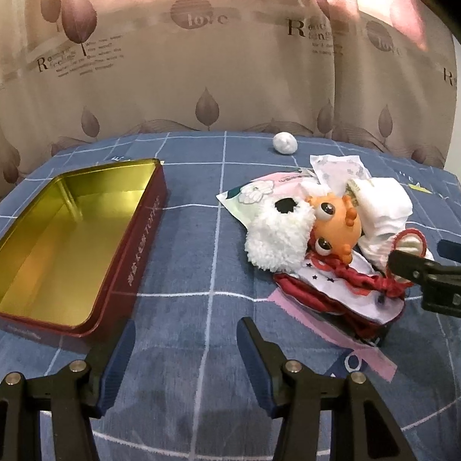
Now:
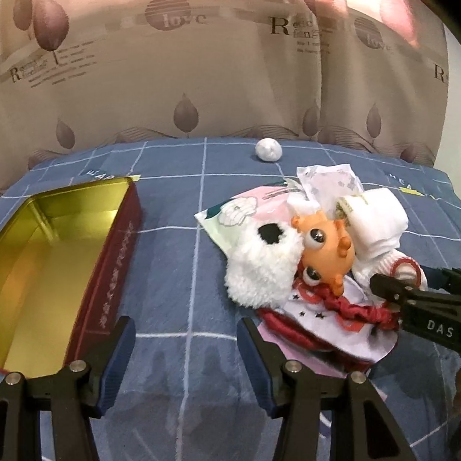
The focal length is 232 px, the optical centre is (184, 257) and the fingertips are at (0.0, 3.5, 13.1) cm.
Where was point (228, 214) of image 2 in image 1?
[248, 194]
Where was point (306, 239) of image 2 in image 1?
[317, 211]
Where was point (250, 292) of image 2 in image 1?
[268, 255]
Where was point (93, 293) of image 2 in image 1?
[121, 258]
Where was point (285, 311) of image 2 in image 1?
[299, 275]
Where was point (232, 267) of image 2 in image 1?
[252, 233]
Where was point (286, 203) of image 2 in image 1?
[300, 186]
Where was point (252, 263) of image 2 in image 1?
[269, 228]
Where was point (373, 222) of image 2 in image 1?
[378, 202]
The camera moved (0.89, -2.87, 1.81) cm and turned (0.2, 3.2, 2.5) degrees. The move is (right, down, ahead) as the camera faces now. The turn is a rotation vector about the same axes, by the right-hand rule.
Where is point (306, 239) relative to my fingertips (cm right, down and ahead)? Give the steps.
Match in image 1: (317, 211)
Lens distortion: too large to triangulate
Estimated depth ≈ 15.4 cm
Right of the camera ≈ 9.0 cm
Down from the camera ≈ -1.3 cm
From the fingertips = (right, down, depth) − fingertips = (9.0, -1.3, 15.4) − (0.0, 3.5, 13.1) = (9.0, -4.8, 2.3) cm
Is that point where the fingertips would close? no
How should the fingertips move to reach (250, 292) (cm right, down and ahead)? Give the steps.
Match in image 1: (268, 255)
Lens distortion: small
Corrected for the turn = (268, 255) rotated by (-0.2, -3.2, -2.5) degrees = (253, 253)
Disparity in y = 253 − 292 = -39 px
Pixels from centre = 253 − 257 = -4 px
Depth = (focal length × move down − pixels from centre × move ahead) ÷ disparity = (232 × (-2.87) − (-4) × 1.81) ÷ (-39) = (-665.84 − (-7.24)) ÷ (-39) = -658.6 ÷ (-39) = 16.9 cm
Right of the camera ≈ 5.0 cm
Down from the camera ≈ 2.6 cm
From the fingertips = (right, down, depth) − fingertips = (5.0, 2.6, 16.9) − (0.0, 3.5, 13.1) = (5.0, -0.9, 3.8) cm
Is that point where the fingertips would close? no
